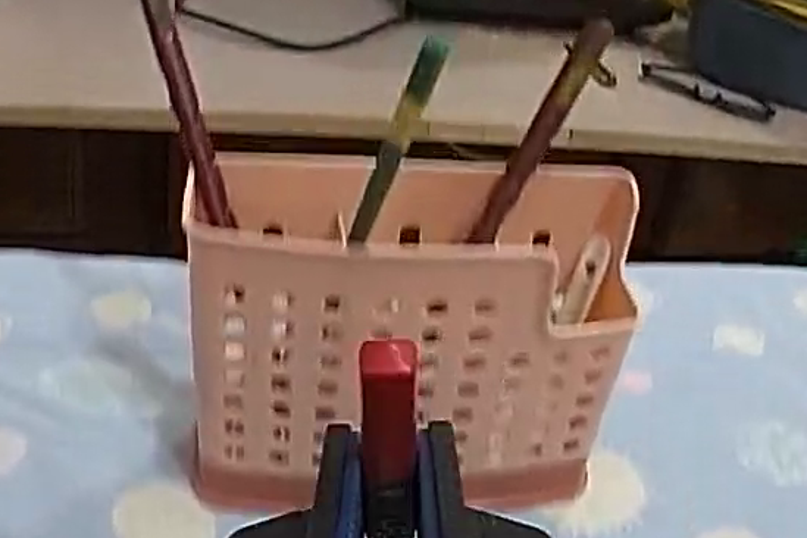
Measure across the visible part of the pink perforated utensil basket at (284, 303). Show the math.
Physical size ~ 17.7 cm
Edge pixels: (191, 331), (634, 331)
Apparent size = 634 - 191 = 443 px
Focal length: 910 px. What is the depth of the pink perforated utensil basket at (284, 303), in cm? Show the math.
Distance from the camera = focal length * physical size / apparent size = 910 * 17.7 / 443 = 36.4 cm
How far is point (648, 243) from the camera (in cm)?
93.5
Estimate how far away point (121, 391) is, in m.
0.437
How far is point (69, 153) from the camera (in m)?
0.764
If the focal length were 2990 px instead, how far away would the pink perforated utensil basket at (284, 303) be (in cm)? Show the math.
Distance from the camera = focal length * physical size / apparent size = 2990 * 17.7 / 443 = 119.5 cm
